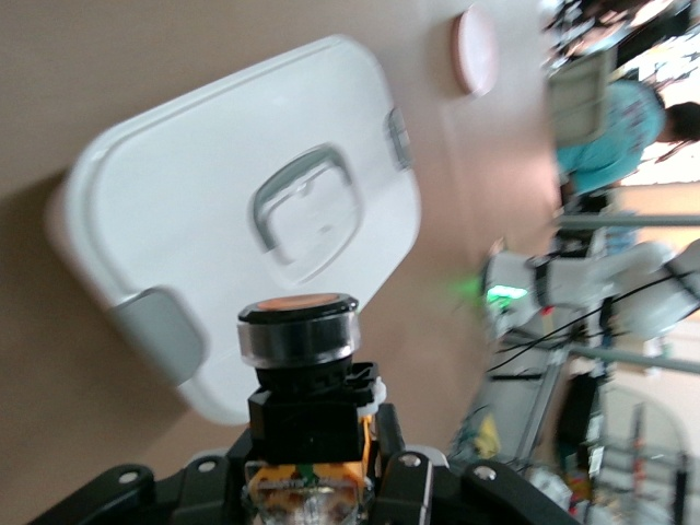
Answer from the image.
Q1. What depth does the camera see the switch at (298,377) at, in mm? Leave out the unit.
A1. 117

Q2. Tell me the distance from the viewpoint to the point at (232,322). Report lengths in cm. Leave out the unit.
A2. 30.9

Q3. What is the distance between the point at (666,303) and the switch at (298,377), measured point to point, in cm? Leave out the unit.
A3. 92.1

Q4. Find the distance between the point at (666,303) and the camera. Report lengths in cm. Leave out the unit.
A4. 80.3

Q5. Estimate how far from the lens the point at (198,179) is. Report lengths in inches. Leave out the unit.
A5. 11.1

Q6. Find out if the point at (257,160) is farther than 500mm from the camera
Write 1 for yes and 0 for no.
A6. 0

